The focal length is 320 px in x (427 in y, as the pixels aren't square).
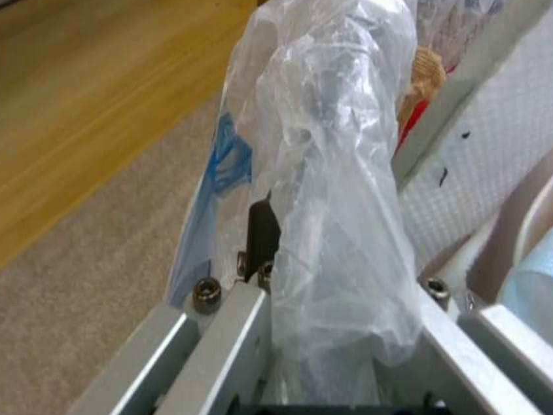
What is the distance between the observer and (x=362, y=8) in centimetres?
10.4

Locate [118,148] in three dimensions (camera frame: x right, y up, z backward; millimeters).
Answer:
(-263, 74, -526)

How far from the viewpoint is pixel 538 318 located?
116 millimetres

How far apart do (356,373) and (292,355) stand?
0.67 inches

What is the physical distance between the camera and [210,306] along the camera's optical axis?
0.097 m

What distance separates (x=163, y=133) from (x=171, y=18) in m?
0.184

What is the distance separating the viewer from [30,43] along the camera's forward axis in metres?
0.571

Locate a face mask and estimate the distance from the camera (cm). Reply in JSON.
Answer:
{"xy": [546, 269], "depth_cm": 11.3}

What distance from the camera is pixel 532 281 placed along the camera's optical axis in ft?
0.380

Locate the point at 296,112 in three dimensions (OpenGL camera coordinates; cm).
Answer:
(0.6, 2.2, -10.1)

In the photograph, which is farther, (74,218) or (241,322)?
(74,218)

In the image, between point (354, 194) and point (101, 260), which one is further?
point (101, 260)

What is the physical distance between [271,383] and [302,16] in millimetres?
97

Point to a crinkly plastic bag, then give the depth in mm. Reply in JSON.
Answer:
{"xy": [334, 177], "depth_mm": 89}

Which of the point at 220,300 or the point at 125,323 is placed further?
the point at 125,323

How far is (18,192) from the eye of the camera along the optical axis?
42.8 centimetres

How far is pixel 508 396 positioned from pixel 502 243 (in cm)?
10.7

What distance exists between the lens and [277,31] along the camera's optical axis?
14.5 centimetres

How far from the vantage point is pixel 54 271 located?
0.449 meters
